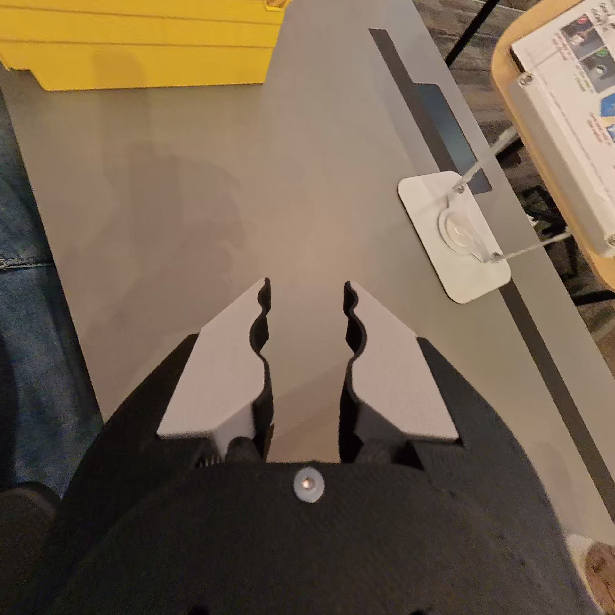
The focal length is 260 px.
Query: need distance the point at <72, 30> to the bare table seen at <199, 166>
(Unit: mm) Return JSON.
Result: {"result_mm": 145}
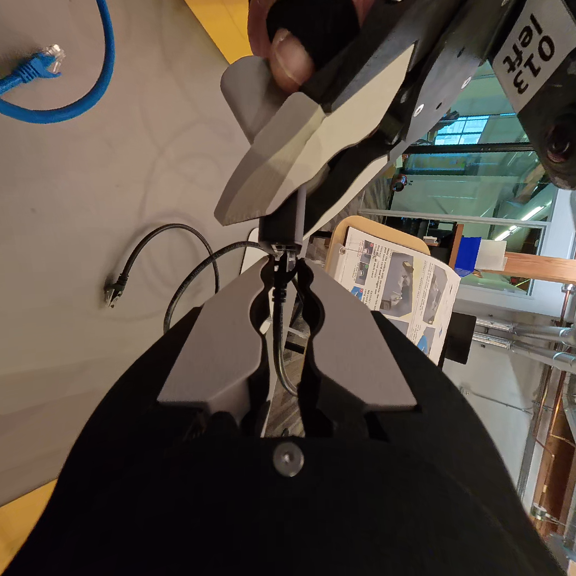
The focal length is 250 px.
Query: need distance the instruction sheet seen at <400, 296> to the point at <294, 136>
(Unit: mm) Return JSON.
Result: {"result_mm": 485}
